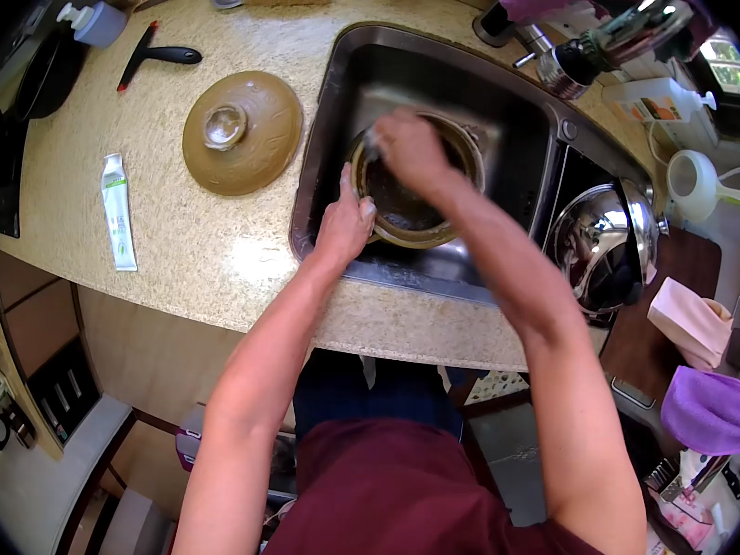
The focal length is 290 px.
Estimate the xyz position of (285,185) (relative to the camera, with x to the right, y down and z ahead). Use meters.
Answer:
(-0.109, -0.120, 0.347)

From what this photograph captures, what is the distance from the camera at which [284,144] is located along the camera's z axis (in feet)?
1.02

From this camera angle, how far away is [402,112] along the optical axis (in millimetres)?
332

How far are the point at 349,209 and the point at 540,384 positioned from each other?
1.013 ft

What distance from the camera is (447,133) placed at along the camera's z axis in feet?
1.26

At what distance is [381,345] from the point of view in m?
0.43

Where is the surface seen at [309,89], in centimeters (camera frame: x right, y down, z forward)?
(-7.7, -24.4, 30.7)

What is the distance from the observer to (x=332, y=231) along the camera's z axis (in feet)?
1.20

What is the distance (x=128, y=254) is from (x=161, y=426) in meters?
2.09

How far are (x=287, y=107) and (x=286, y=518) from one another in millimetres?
434

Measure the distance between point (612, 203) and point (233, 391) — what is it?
0.62 metres

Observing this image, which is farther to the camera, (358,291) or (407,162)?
(358,291)

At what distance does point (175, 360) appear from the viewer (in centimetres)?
145.5

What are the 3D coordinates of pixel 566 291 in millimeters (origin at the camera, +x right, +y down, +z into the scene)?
(198, 12, 238)

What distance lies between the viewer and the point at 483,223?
0.942 feet

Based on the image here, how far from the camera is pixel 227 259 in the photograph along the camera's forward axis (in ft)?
1.22

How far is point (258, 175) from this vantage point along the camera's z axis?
0.32 meters

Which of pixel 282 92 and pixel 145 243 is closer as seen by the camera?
pixel 282 92

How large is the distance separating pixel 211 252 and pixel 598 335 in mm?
761

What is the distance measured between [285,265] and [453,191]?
0.784 feet
